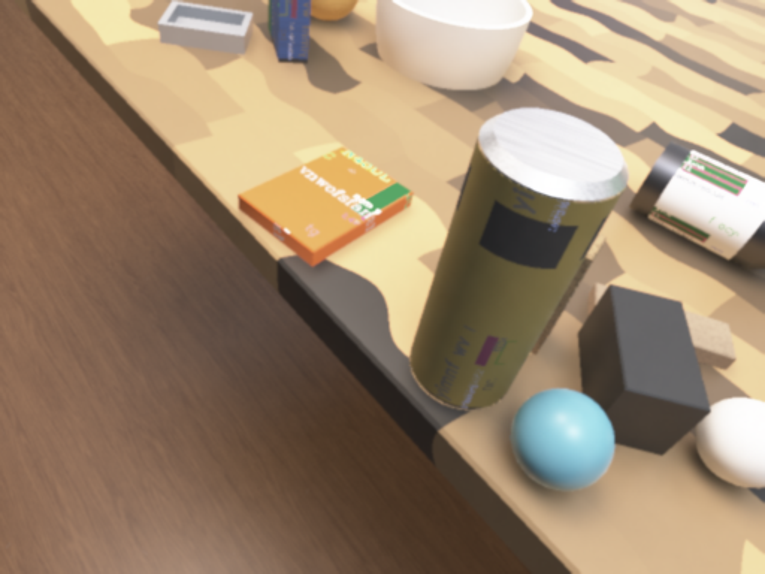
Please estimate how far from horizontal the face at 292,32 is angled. 90 degrees
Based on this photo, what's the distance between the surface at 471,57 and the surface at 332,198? 222 millimeters
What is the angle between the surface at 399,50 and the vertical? 10 degrees
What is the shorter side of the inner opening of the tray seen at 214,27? 41 millimeters
